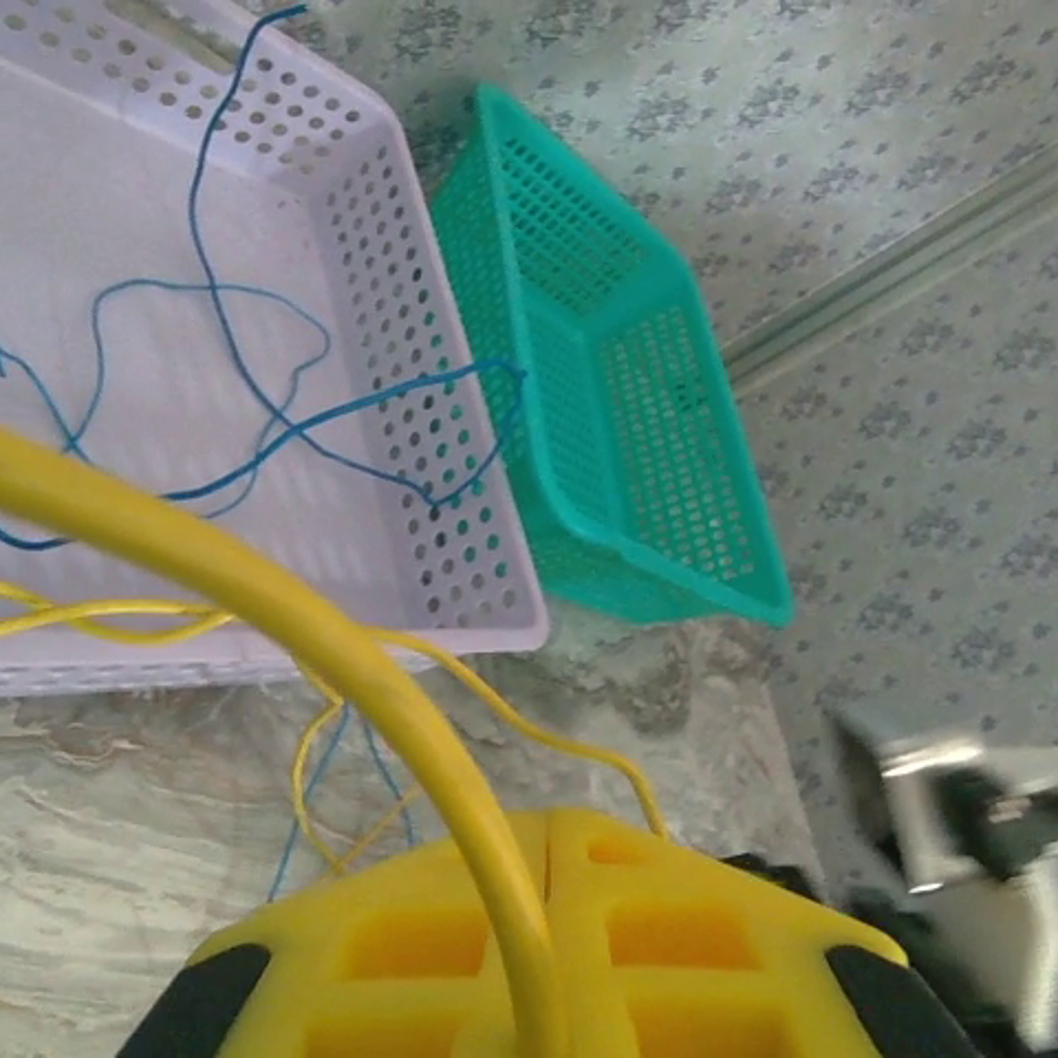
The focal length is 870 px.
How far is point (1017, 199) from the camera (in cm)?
75.9
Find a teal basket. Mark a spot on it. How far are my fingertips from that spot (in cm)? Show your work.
Where the fingertips would meet: at (543, 855), depth ~ 9.3 cm
Teal basket: at (635, 486), depth ~ 68.2 cm
Ahead = object depth - fingertip depth = 68.2 - 9.3 = 58.9 cm
Right of the fingertips ~ 8.1 cm
Down from the fingertips ~ -7.0 cm
Total distance = sqrt(ahead**2 + right**2 + down**2) = sqrt(58.9**2 + 8.1**2 + (-7.0)**2) = 59.9 cm
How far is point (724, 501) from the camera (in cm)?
63.4
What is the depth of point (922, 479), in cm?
78.5
